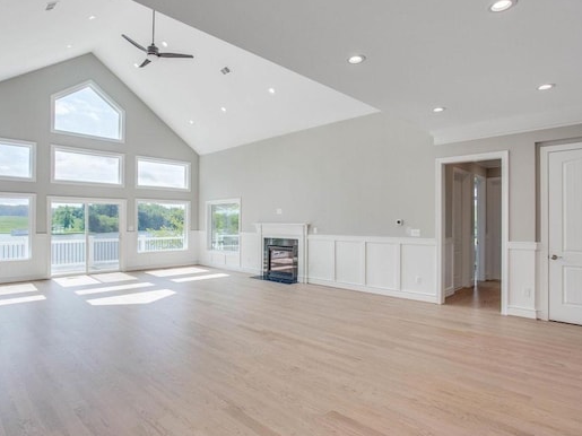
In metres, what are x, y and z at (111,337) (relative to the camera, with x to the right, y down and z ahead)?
(-2.04, 1.35, 3.85)

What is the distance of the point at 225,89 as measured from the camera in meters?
7.23

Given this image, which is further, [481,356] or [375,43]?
[481,356]

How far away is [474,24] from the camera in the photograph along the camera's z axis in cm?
251

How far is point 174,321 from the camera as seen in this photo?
446 centimetres

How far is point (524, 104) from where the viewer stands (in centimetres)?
430

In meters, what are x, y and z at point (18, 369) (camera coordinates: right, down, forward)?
(-2.40, 1.34, 2.97)

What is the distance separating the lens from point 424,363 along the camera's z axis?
3257 millimetres

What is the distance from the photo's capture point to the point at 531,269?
483 cm

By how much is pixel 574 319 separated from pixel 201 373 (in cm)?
472

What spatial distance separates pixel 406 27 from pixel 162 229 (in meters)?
8.62

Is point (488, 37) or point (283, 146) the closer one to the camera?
point (488, 37)

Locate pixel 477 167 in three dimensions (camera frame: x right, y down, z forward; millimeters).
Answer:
(4005, -1083, 7529)

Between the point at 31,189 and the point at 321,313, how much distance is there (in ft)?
22.6

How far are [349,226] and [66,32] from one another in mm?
6196

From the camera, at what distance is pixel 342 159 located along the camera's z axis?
22.3 ft

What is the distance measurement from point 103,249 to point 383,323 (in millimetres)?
7233

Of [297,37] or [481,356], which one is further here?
[481,356]

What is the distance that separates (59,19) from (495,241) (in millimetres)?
9607

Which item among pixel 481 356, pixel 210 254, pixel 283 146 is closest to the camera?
pixel 481 356

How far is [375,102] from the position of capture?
4.15 m

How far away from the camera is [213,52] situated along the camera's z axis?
644 cm

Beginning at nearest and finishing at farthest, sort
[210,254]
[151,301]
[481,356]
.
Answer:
[481,356], [151,301], [210,254]
